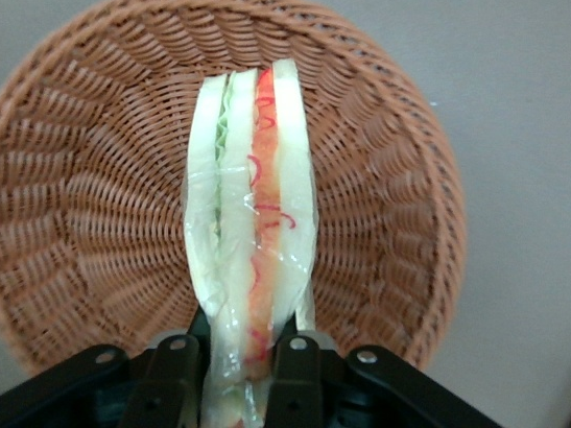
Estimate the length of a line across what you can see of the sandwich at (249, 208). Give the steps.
True span ≈ 12.9 cm
Endpoints: (238, 72), (265, 405)
Span in the image = √((265 − 238)² + (405 − 72)²) = 334 px
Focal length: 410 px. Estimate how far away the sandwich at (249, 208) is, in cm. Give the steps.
Depth = focal length × true span / span in the image = 410 × 12.9 / 334 = 15.8 cm
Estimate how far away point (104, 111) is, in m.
0.270
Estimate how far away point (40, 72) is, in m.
0.223
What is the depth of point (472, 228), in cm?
27.8
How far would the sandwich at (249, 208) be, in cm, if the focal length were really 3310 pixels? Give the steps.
Depth = focal length × true span / span in the image = 3310 × 12.9 / 334 = 127.8 cm
